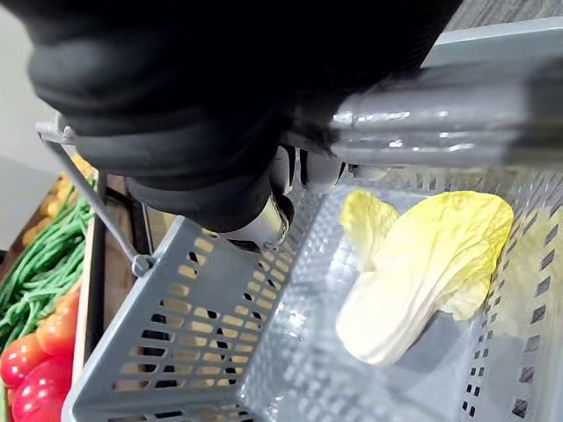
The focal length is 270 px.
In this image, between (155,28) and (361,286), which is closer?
(155,28)

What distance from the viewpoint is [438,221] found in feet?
0.738

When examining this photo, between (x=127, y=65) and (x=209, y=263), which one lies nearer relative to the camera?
(x=127, y=65)

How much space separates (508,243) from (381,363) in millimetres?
146

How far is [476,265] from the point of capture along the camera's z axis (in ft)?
0.702

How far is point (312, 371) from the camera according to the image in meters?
0.288

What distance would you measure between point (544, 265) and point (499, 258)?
7.6 centimetres

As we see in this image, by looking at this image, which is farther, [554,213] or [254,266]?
[254,266]

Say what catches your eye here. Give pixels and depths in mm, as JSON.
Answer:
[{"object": "pale cabbage", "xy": [414, 281], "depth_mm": 226}]

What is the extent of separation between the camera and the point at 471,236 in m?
0.210

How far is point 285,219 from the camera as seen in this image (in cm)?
10.1

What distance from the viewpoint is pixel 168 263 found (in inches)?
9.02

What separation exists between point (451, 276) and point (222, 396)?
264mm

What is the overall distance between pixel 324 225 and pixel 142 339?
236mm

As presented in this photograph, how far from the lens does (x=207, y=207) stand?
70 mm

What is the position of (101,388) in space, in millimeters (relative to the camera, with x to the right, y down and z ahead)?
(-133, 129, 204)

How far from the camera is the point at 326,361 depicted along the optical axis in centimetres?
28.5

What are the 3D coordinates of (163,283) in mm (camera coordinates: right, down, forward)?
(-95, 54, 228)
